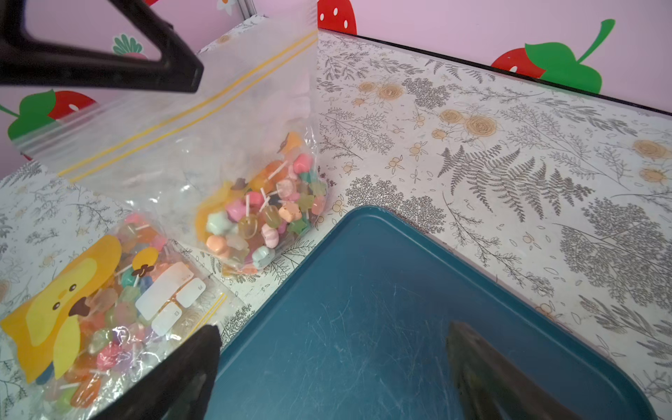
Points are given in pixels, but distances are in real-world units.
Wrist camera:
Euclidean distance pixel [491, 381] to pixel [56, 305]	39 centimetres
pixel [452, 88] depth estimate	38 centimetres
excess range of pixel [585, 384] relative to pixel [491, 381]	11 centimetres
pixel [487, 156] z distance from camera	30 centimetres
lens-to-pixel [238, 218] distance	21 centimetres
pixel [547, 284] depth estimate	22 centimetres
